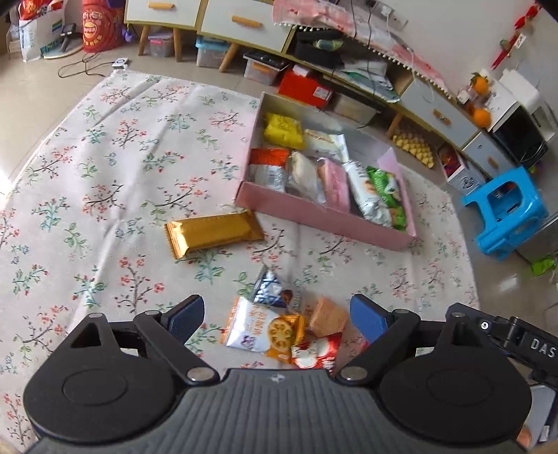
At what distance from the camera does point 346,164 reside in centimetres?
35.2

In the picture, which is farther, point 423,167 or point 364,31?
point 423,167

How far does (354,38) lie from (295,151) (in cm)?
78.4

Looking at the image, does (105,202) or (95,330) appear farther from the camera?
(105,202)

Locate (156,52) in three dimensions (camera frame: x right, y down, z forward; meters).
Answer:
(-0.540, -0.832, 0.854)

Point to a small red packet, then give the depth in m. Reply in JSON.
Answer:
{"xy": [316, 351], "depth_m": 0.214}

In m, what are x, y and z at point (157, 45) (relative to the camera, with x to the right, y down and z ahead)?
(-0.528, -0.845, 0.824)

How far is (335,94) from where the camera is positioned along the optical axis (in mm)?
990

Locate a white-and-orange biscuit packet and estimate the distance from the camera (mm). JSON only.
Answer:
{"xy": [262, 330], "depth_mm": 217}

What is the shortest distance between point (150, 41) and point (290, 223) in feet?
3.733

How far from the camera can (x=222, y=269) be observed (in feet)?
0.799

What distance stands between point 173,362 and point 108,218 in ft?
0.718

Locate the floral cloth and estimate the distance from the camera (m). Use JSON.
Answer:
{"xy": [105, 157], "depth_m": 0.251}

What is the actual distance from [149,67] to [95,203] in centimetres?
97.3

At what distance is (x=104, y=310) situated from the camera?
185mm

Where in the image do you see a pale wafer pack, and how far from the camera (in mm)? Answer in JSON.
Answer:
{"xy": [328, 316], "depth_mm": 240}

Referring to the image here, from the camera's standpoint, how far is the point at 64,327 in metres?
0.162

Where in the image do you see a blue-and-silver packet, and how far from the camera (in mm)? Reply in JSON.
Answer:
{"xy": [270, 290], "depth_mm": 236}

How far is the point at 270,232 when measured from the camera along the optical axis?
28.1 centimetres

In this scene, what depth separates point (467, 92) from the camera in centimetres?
78.6

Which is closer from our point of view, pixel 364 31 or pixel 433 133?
pixel 364 31

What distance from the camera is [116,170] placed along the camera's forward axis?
0.820ft
